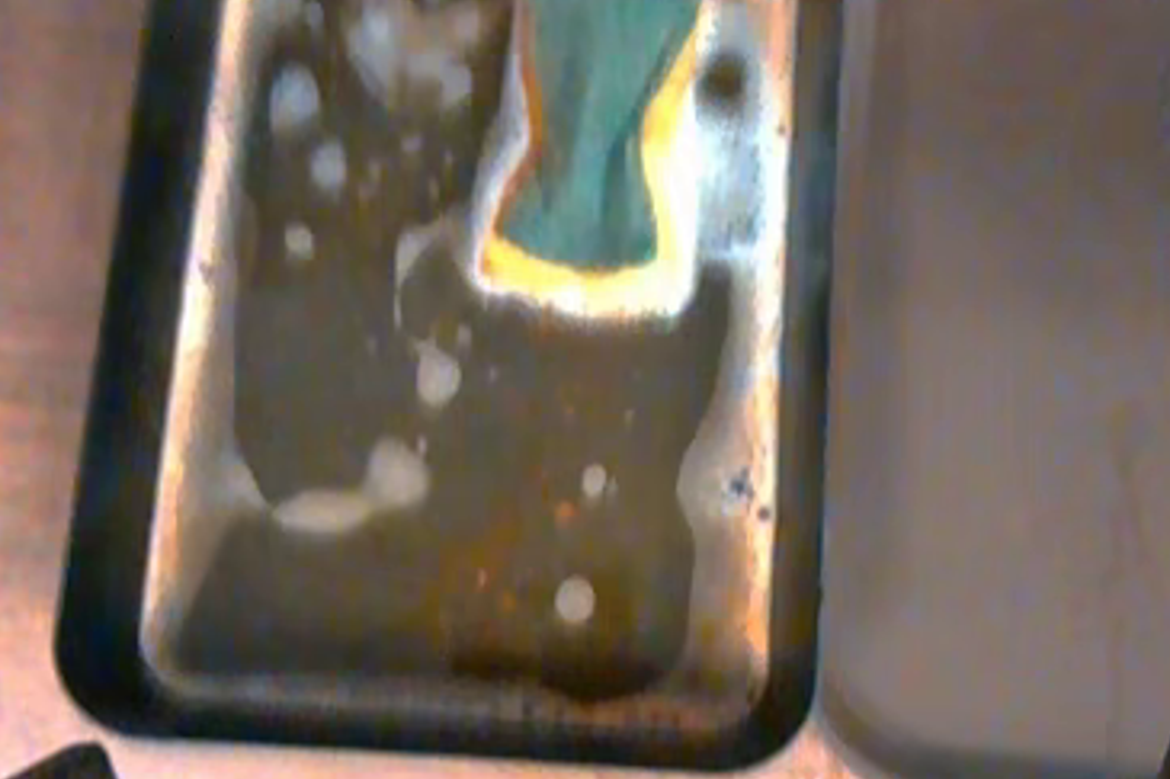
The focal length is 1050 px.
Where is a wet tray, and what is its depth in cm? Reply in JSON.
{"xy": [447, 536], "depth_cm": 29.2}
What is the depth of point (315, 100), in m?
0.307
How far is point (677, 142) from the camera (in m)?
0.306
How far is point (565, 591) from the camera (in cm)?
29.2
